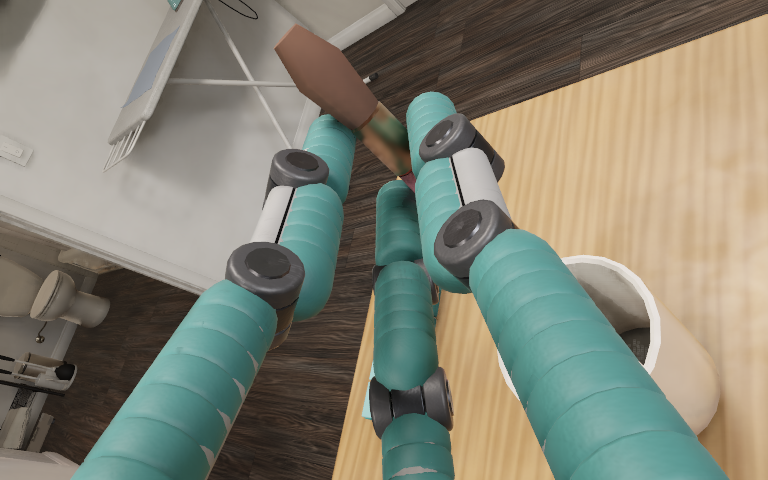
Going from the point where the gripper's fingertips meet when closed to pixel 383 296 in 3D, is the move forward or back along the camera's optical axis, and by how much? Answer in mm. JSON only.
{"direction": "back", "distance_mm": 28}

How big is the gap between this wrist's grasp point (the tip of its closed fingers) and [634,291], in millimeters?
162

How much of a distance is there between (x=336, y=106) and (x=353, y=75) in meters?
0.010

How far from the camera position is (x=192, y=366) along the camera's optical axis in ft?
0.258

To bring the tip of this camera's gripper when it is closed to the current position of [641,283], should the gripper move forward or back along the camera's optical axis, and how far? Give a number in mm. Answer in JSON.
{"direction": "forward", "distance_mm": 65}

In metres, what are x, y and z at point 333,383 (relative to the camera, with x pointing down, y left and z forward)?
(0.511, 0.180, 1.862)

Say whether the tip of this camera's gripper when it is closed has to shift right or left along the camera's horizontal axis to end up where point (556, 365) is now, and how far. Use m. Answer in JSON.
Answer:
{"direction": "right", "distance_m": 0.020}

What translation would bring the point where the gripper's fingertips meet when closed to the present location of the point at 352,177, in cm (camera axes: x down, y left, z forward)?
(-25.6, 14.2, 216.9)

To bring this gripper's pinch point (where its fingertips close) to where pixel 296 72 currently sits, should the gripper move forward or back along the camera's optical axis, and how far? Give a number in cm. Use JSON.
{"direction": "back", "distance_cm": 1.8}

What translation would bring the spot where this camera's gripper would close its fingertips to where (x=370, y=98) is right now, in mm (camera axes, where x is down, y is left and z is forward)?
(-19, 5, -10)

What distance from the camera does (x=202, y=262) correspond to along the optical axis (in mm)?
2264

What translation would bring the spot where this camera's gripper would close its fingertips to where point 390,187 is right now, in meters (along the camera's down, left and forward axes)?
(0.005, -0.001, 0.013)

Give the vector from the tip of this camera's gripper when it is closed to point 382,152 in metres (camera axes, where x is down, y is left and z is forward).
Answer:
(-0.004, 0.002, -0.003)

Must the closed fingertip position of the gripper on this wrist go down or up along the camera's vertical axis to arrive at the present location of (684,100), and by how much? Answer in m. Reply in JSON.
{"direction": "up", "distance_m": 0.074}

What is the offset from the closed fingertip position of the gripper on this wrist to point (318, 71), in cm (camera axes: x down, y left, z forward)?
(-2.4, 1.9, -2.0)

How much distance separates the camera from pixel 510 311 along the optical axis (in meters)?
0.075

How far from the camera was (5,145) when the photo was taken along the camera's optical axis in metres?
1.808

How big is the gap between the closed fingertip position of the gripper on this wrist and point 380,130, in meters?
0.013

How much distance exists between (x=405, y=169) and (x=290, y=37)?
5.1 cm
